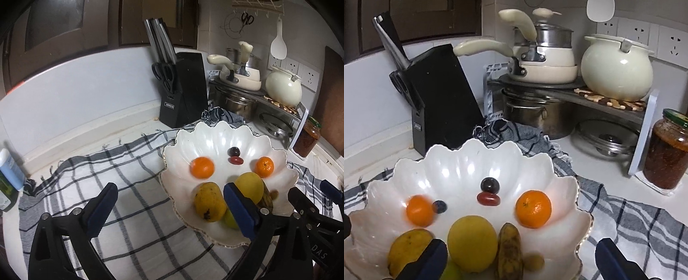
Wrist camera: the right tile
The real-world distance between the cream kettle at (616, 69) and the white scalloped bowl at (465, 164) is approximately 32.4 cm.
From the viewpoint, the cream kettle at (616, 69) is farther than the round yellow fruit at (472, 243) by approximately 16.7 cm.
For the red date at (488, 199) versus the spotted banana at (509, 259), closer to the camera is the spotted banana.
The depth at the white scalloped bowl at (465, 164) is 32.2 cm.
From the round yellow fruit at (472, 243) to the red date at (488, 199) it is 10.5 cm.
The distance from the camera to the mango at (406, 252) is 16.9 cm.
Measured from the camera, point (625, 141) is 44.3 cm away.
